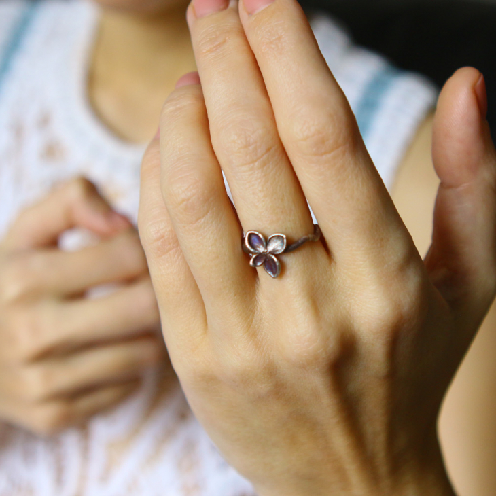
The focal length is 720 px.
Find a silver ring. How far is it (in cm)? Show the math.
Location: (272, 249)
Endpoints: (244, 252), (320, 237)
Span in the image = √((320 − 244)² + (252 − 237)²) = 77 px
Real span ≈ 2.0 cm
Depth = focal length × real span / span in the image = 720 × 2.0 / 77 = 18.7 cm
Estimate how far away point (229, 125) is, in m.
0.186
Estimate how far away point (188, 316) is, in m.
0.206
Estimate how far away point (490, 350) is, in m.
0.250
